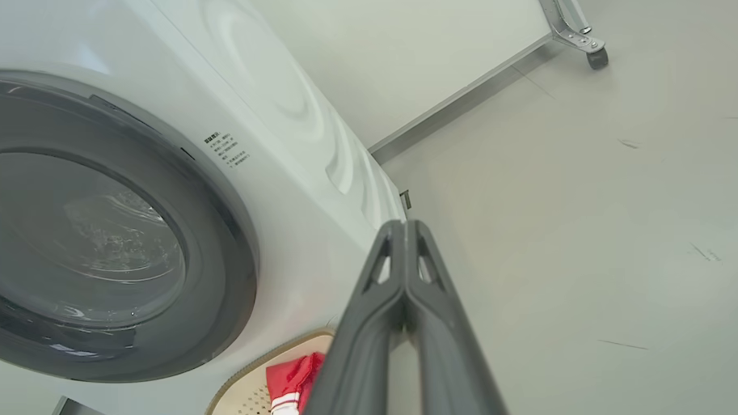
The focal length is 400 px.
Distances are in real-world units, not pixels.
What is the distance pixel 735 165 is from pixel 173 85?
780 millimetres

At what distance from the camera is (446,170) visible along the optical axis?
1109mm

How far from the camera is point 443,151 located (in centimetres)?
119.8

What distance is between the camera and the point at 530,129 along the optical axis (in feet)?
3.23

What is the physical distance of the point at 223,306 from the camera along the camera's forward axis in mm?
560

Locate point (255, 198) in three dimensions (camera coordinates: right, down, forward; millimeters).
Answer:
(-152, -11, 543)

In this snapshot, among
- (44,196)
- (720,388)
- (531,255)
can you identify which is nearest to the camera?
(720,388)

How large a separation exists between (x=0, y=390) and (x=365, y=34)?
140.1 centimetres

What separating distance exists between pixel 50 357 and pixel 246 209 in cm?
38.5

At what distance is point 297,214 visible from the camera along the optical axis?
563 millimetres

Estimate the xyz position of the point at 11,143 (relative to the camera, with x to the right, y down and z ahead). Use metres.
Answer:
(-0.383, -0.068, 0.439)

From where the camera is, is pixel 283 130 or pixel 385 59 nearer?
pixel 283 130

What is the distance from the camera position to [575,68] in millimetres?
1042

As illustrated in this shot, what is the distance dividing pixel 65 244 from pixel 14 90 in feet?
0.87

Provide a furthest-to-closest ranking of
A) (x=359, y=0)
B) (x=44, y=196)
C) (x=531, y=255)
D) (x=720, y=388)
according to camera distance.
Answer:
1. (x=359, y=0)
2. (x=531, y=255)
3. (x=44, y=196)
4. (x=720, y=388)

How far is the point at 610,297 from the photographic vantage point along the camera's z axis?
54.8 centimetres

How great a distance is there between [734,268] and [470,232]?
460 millimetres

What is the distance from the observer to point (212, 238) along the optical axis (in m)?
0.51

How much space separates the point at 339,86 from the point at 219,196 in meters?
0.73

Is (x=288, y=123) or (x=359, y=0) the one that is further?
(x=359, y=0)

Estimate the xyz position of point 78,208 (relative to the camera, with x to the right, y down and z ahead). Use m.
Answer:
(-0.382, 0.002, 0.537)

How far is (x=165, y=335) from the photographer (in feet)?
1.97

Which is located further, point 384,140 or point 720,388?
point 384,140
